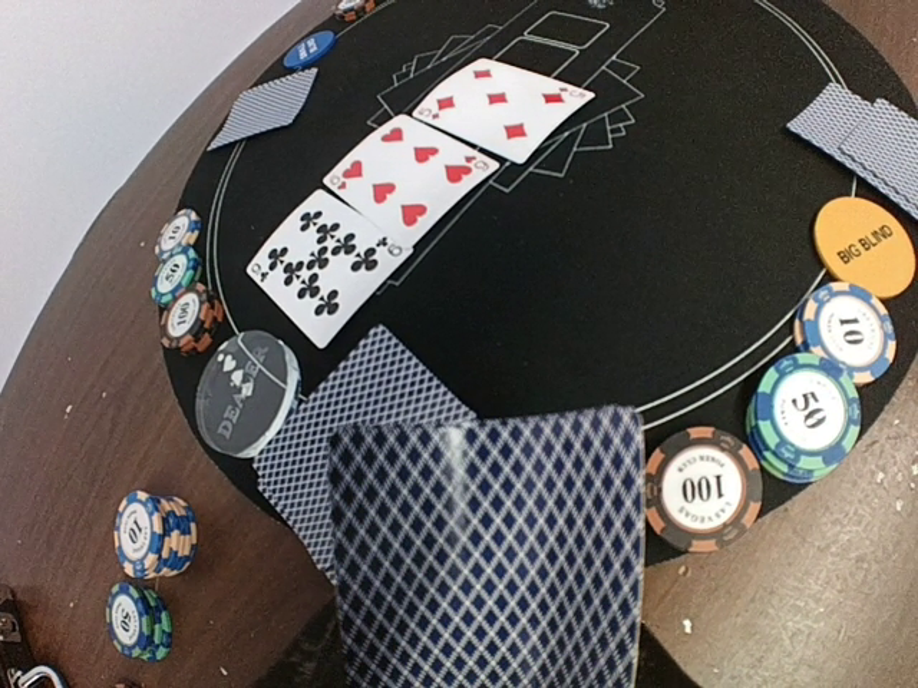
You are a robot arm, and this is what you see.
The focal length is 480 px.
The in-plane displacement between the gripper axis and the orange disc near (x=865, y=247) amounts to 157mm to the right and 67mm up.
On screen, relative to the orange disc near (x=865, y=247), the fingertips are lower.
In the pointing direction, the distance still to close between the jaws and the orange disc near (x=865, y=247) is 91mm.
